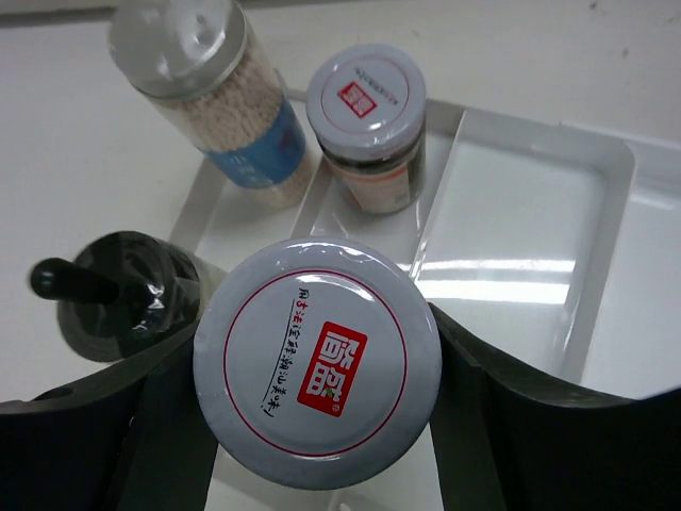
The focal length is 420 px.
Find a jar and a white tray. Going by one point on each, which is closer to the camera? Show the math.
Jar: at (367, 91), depth ≈ 20.8 cm
White tray: at (547, 244), depth ≈ 26.7 cm
Comparison: 20.8 < 26.7
Answer: jar
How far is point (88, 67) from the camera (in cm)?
38.3
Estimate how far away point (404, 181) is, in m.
0.248
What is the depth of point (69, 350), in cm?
31.3
